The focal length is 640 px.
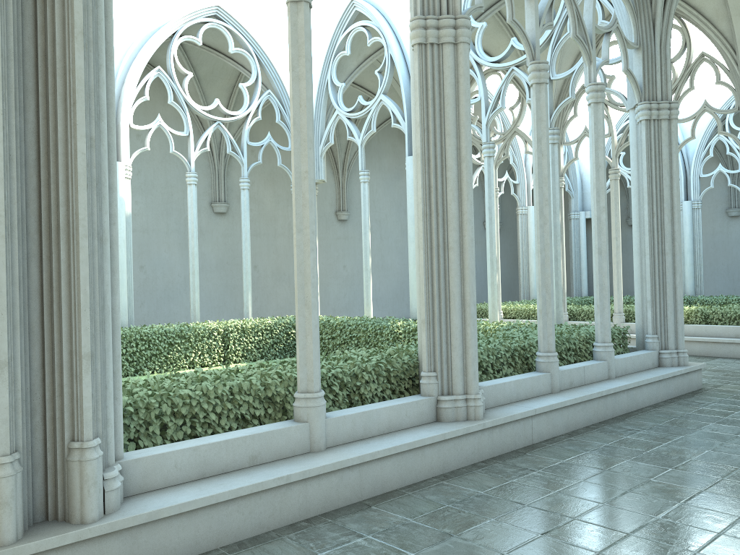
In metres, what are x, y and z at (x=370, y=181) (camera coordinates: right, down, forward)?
(0.01, -3.40, 22.59)

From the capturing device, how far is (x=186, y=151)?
1793 centimetres

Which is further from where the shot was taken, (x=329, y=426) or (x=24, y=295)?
(x=329, y=426)

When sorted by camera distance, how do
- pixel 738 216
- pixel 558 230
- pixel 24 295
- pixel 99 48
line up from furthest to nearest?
1. pixel 738 216
2. pixel 558 230
3. pixel 99 48
4. pixel 24 295

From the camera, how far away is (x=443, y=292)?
589 centimetres

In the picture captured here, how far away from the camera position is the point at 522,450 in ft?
20.0

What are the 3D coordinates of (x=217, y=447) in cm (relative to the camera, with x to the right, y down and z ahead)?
(-103, 116, 436)

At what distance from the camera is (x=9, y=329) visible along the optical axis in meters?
3.32

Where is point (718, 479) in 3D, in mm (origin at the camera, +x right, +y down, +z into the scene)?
(2764, 1601, 5079)

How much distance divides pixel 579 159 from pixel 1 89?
24.0 m

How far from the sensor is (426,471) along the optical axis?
5291 mm

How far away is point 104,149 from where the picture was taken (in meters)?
3.84

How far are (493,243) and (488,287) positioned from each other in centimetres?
80

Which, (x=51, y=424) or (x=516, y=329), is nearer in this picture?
(x=51, y=424)

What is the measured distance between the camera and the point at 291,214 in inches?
799

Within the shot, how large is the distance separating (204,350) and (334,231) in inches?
382

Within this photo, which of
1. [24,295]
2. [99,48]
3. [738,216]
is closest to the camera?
[24,295]

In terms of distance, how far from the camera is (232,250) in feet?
61.7

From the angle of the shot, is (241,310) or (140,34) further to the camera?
(241,310)

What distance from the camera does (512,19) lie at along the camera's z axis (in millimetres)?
7001

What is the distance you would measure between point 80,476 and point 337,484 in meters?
1.83

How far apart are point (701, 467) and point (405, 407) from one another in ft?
8.35

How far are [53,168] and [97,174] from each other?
239 millimetres
